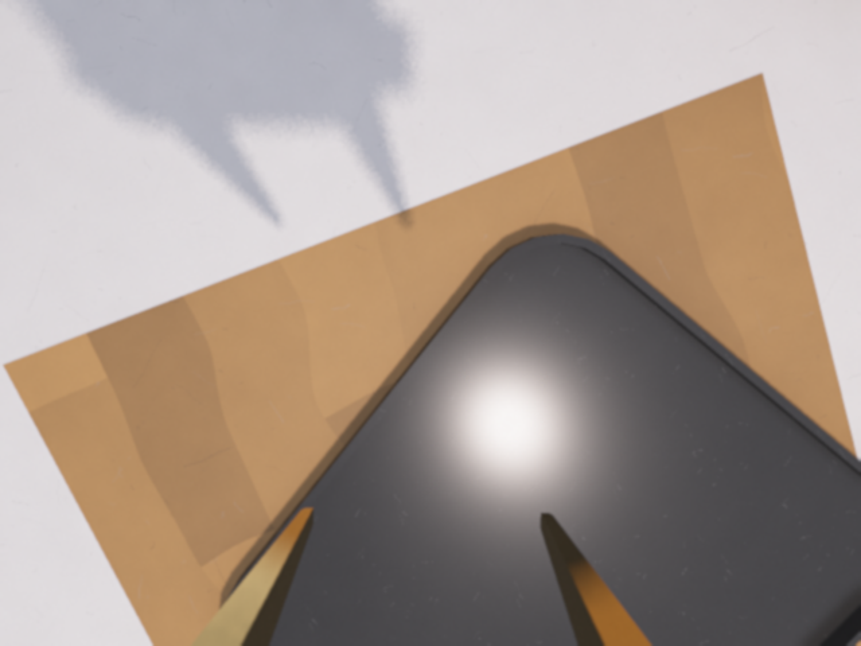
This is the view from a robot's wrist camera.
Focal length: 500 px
| gap fingertips the tray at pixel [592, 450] (centimetres) | 18 |
| fingers-to-spot at pixel [345, 525] vertical offset, gripper frame (centimetres) | down by 9 |
| TCP aim correction toward the spot at pixel [780, 537] (centimetres) | right by 20 / down by 10 |
| estimated depth of the spot at pixel [780, 537] (centimetres) | 28 |
| the spot at pixel [53, 498] fingertip range (centimetres) | 26 |
| lateral correction for the spot at pixel [345, 525] | left |
